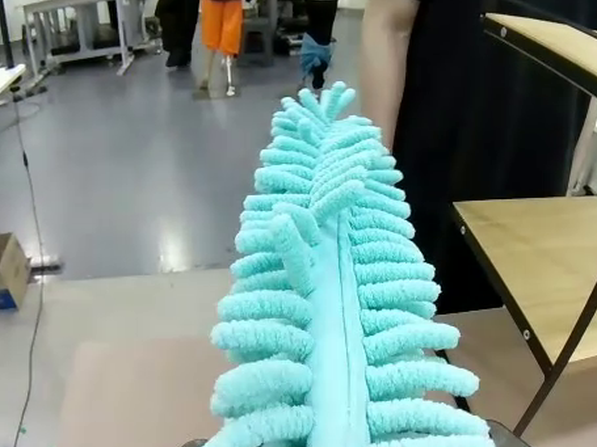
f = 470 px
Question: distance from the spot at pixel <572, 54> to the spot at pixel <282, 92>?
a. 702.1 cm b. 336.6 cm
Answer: b. 336.6 cm

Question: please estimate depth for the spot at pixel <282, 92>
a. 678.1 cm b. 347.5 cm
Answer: b. 347.5 cm

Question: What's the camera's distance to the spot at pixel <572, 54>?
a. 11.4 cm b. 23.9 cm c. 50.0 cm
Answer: b. 23.9 cm

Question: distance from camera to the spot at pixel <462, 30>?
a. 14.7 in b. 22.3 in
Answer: b. 22.3 in

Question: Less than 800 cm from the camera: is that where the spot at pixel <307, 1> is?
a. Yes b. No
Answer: a. Yes

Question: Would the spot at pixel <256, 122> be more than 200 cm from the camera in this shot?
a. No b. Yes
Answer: b. Yes

